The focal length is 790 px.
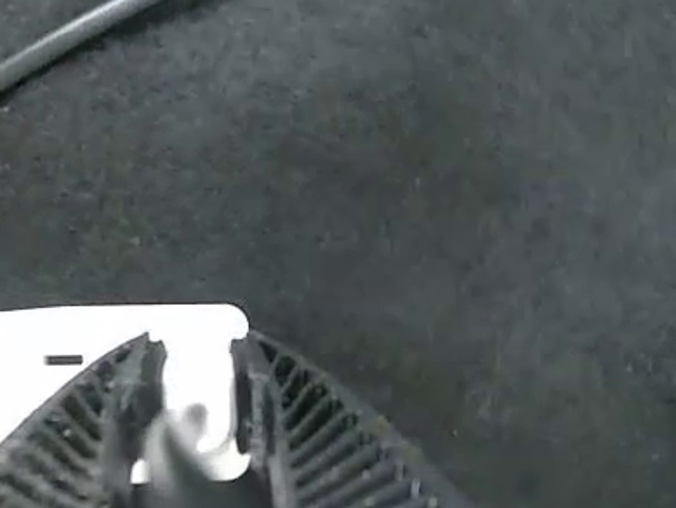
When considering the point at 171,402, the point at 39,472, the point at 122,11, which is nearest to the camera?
the point at 39,472

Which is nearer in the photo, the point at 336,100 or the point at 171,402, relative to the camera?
the point at 171,402

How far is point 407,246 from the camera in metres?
0.151

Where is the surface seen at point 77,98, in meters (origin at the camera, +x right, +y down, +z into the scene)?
(-0.050, -0.030, 0.148)

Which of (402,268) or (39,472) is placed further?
(402,268)

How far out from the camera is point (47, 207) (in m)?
0.145

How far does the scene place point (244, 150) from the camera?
0.491ft

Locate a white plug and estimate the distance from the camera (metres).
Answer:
[39,376], 0.129 metres

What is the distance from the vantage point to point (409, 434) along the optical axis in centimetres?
14.8

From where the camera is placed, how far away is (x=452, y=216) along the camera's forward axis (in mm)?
153

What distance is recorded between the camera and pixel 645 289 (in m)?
0.155

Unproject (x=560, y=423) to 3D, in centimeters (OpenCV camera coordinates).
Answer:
(4.1, 3.1, 15.1)

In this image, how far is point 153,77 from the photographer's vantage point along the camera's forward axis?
15.0 centimetres

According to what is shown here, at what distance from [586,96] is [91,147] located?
3.74 inches

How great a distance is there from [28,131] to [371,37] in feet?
0.224

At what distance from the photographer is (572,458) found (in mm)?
151

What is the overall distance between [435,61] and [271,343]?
0.065 meters

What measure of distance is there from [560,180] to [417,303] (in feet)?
0.118
